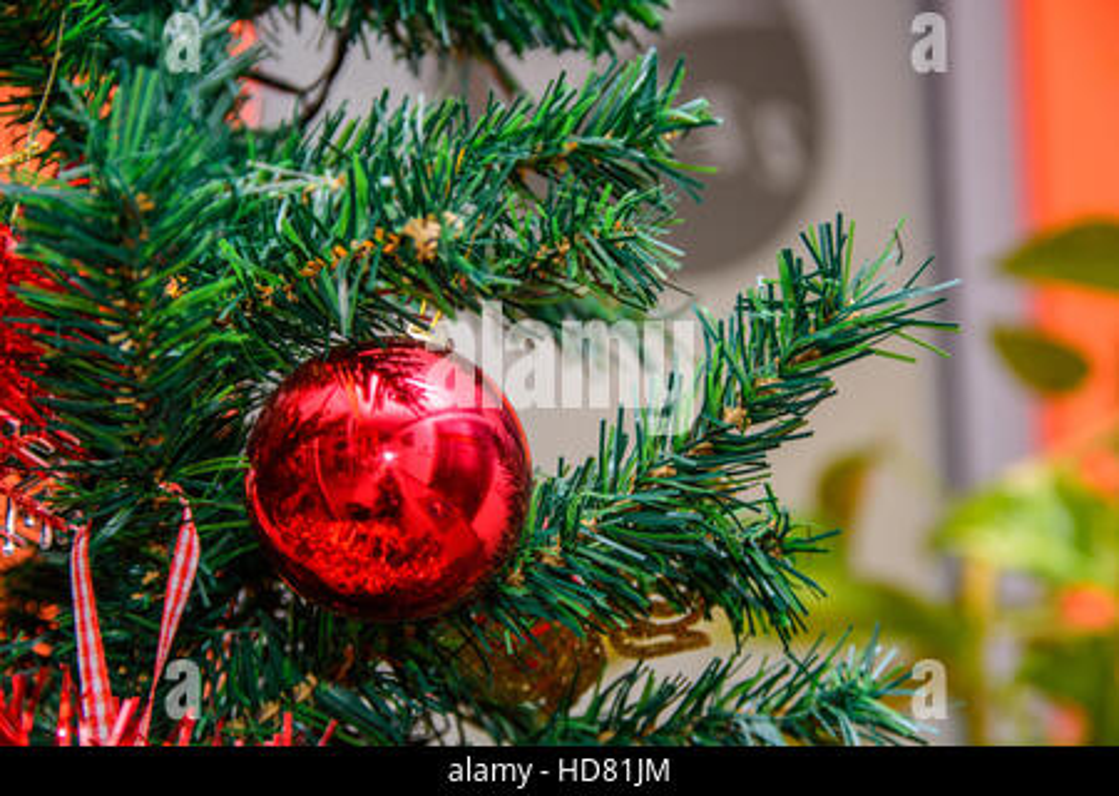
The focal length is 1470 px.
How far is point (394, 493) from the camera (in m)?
0.34
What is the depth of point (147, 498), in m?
0.35
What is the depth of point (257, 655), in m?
0.38
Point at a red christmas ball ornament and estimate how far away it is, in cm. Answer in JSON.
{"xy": [389, 481], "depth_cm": 34.3}
